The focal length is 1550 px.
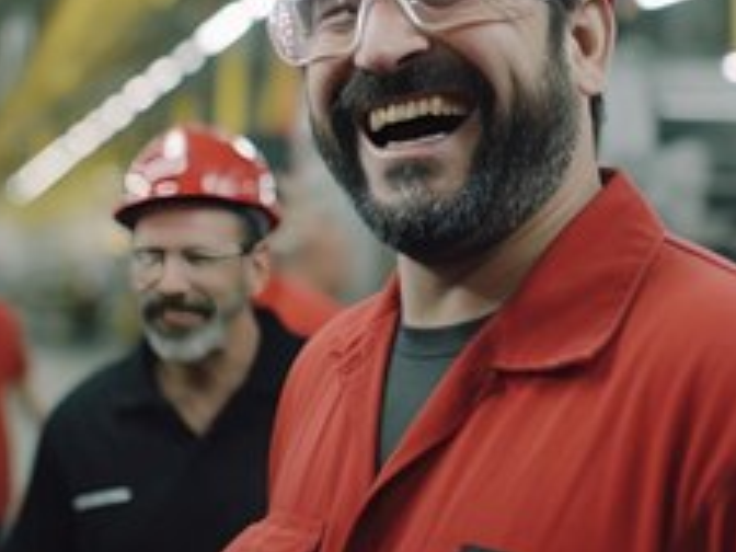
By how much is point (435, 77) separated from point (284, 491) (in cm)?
57

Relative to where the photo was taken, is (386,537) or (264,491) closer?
(386,537)

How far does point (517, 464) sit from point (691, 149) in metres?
6.12

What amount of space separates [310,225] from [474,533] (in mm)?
4290

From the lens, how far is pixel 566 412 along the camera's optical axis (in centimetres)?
149

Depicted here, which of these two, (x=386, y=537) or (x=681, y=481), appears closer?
(x=681, y=481)

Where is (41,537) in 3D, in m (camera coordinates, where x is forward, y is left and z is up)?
(3.01, 0.61, -0.49)

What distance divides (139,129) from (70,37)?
804cm

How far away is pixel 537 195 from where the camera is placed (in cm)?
167

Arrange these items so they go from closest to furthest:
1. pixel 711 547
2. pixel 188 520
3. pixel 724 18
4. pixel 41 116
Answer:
pixel 711 547, pixel 188 520, pixel 724 18, pixel 41 116

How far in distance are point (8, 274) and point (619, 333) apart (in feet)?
99.0

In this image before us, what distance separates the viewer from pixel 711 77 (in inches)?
300

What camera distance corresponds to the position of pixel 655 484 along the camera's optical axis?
1358 mm

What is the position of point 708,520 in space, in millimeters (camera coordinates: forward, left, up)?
(1316, -290, -209)

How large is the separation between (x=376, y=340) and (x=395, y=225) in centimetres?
25

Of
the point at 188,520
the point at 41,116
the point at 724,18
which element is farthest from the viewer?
the point at 41,116

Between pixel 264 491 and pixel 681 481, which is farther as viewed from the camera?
pixel 264 491

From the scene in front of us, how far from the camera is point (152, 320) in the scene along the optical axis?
10.4 feet

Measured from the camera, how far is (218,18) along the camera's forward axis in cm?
1464

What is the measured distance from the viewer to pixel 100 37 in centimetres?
1701

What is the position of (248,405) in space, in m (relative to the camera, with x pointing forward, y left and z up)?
(3.10, 0.23, -0.25)

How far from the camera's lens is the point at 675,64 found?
302 inches

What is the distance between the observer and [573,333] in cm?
154
